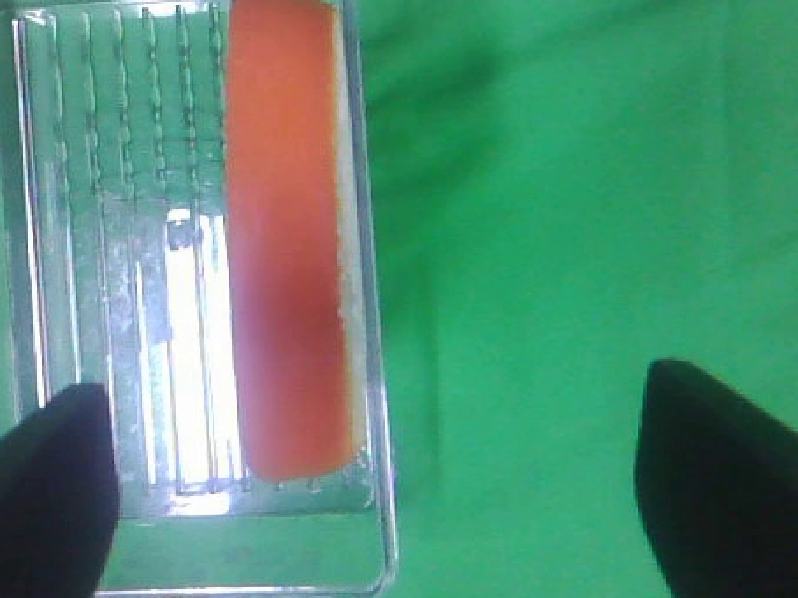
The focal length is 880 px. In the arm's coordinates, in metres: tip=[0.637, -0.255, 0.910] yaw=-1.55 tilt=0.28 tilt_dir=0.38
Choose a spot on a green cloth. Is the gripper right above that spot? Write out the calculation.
Green cloth: pixel (645, 29)
Spot straight below the gripper: (401, 247)
Error right in the image ≈ 0.078 m
Error up in the image ≈ 0.071 m
Image right, in the arm's axes = (cos(yaw), sin(yaw)) = (cos(-1.55), sin(-1.55)) = (0.021, -1.000)
Image up, in the arm's axes = (-sin(yaw), cos(yaw)) = (1.000, 0.021)
Move = error right · image right + error up · image up = 0.078 · (0.021, -1.000) + 0.071 · (1.000, 0.021) = (0.073, -0.077) m
New position = tip + move = (0.637, -0.255) + (0.073, -0.077) = (0.710, -0.332) m
Distance to move = √(0.073² + (-0.077)²) = 0.106 m
Lined up (within 0.02 m)? 0.106 ≥ 0.02, so no
